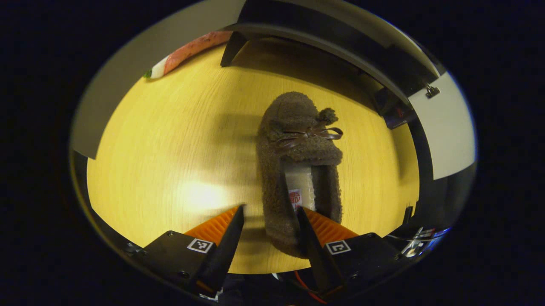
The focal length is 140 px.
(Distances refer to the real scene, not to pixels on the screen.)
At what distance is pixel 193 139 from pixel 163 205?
105 millimetres

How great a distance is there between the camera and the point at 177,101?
155 mm

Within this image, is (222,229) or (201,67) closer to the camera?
(222,229)

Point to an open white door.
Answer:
(447, 127)

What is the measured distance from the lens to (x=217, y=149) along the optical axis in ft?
0.502

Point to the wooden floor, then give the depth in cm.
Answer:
[170,148], 13.8 cm

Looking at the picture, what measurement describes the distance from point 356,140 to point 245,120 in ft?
0.655

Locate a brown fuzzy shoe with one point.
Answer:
(293, 127)

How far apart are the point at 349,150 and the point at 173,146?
0.267m

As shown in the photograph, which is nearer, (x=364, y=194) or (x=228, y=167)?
(x=228, y=167)

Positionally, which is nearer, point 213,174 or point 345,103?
point 213,174

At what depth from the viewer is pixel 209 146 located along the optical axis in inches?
5.96

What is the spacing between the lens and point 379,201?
20.2 cm

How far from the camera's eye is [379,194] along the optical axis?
0.206 m

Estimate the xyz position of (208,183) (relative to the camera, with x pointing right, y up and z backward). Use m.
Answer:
(-0.072, -0.038, -0.140)

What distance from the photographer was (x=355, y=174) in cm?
19.9

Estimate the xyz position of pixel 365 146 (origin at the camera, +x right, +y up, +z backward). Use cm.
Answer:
(18.3, 1.6, -22.2)

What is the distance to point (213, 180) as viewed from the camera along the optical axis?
14.2 centimetres

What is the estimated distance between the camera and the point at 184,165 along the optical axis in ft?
0.452

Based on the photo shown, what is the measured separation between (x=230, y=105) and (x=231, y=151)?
7.7cm
